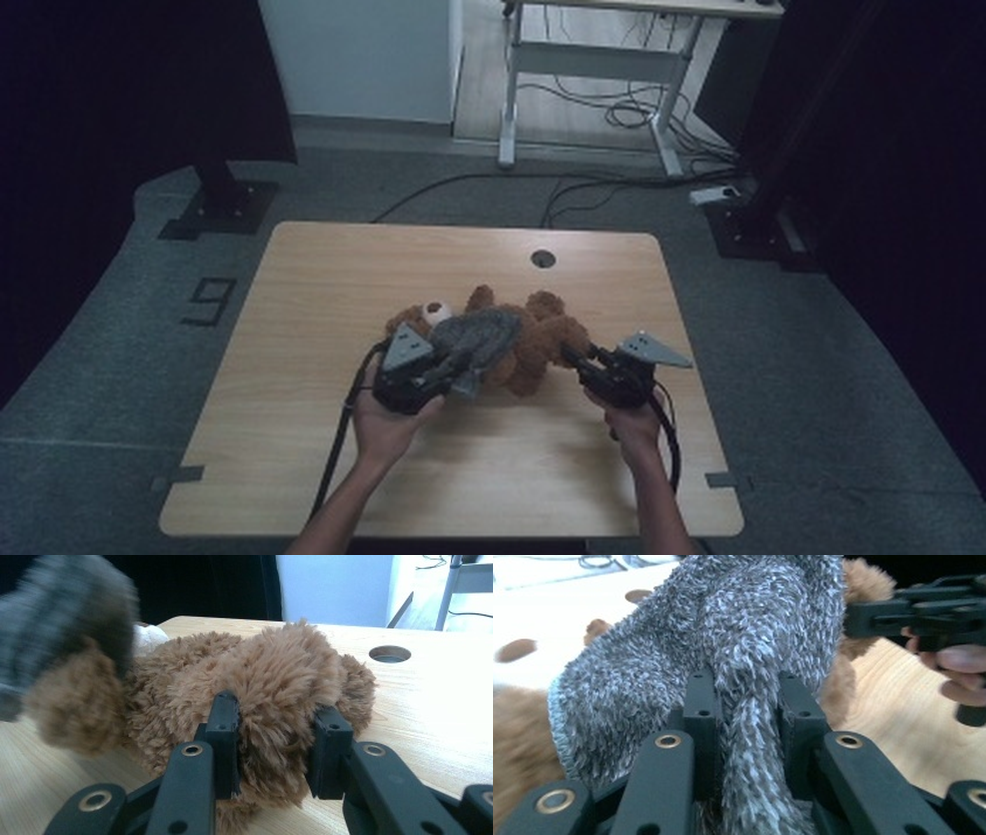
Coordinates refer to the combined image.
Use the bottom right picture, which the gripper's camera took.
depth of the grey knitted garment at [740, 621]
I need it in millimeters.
About 107 millimeters.
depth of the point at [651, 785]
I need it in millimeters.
About 60 millimeters.
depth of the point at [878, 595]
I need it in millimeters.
About 241 millimeters.
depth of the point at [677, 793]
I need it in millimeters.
About 58 millimeters.
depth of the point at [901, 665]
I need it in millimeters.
About 418 millimeters.
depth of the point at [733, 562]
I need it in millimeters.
About 135 millimeters.
